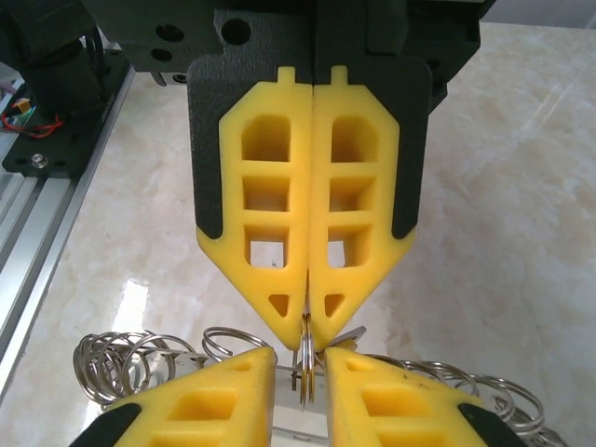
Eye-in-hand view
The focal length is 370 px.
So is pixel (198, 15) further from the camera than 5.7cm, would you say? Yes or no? Yes.
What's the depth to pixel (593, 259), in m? Looks like 0.335m.
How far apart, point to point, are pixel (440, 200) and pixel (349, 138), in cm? approx 30.4cm
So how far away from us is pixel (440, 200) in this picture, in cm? It's 36.2cm away.
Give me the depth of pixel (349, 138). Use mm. About 87mm.
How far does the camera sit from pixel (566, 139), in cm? The camera is 42.7cm from pixel (566, 139).
